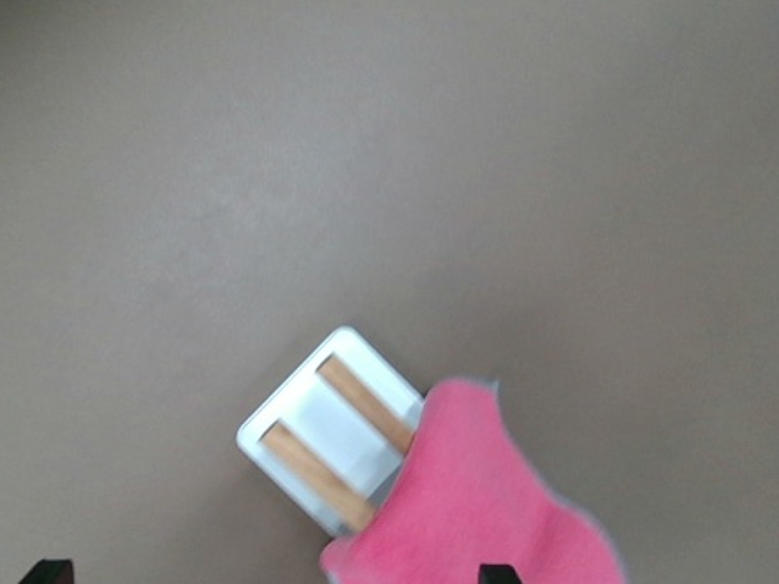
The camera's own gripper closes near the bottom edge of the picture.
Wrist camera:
Which way is the towel at (495, 532) from the fingertips, left or right, and how far? Reply in plain English. -> Best guess: 98 mm right.
how far ahead of the gripper tips is the towel at (495, 532) along its axis
Reply in plain English. -> Looks like 180 mm.
